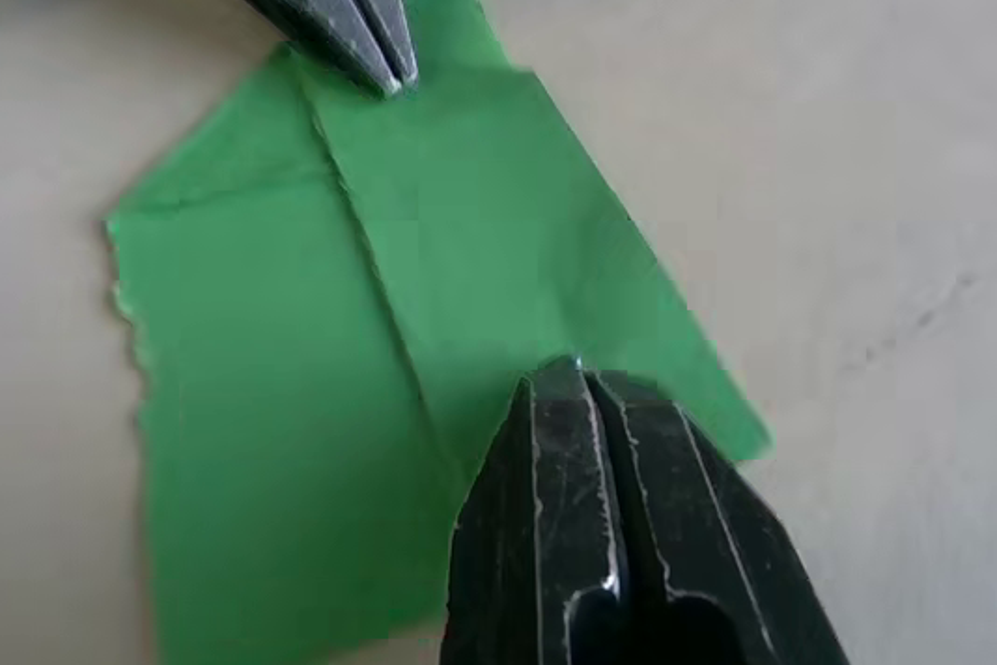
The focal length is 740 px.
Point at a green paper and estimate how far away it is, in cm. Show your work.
Pixel: (348, 268)
Edge pixels: (144, 436), (587, 158)
Size in the image = sqrt((587 - 144)**2 + (436 - 158)**2) = 523 px
Real size ~ 8.1 cm
Depth = focal length * real size / size in the image = 740 * 8.1 / 523 = 11.5 cm
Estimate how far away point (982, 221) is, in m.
0.12
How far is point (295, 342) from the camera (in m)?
0.11
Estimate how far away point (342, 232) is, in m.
0.12
